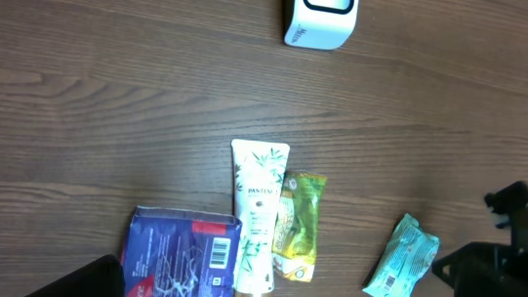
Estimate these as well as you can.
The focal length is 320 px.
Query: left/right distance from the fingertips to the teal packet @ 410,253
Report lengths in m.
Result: Just about 0.184 m to the right.
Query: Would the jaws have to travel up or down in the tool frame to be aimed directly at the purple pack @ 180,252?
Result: To aim directly at the purple pack @ 180,252, the end effector must shift, in its own frame, down.
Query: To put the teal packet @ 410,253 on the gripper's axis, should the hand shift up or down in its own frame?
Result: For pointing at the teal packet @ 410,253, the required vertical shift in the gripper's own frame is down.
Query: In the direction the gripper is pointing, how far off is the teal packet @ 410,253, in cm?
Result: 28.7 cm in the pointing direction.
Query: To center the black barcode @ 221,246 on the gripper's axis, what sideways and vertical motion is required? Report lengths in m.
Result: Move 0.070 m to the left and 0.166 m down.
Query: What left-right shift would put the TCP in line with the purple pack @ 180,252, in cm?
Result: That's 11.1 cm to the left.
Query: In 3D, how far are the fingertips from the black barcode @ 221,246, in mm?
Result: Something like 271 mm.
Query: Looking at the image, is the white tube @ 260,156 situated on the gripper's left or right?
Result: That's left.
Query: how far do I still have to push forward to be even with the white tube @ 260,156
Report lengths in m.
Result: The white tube @ 260,156 is 0.302 m ahead.
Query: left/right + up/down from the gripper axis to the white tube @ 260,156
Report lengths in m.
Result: To center the white tube @ 260,156 on the tool axis, the gripper moves 0.032 m to the left and 0.104 m down.
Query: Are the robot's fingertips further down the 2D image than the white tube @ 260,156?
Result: Yes.
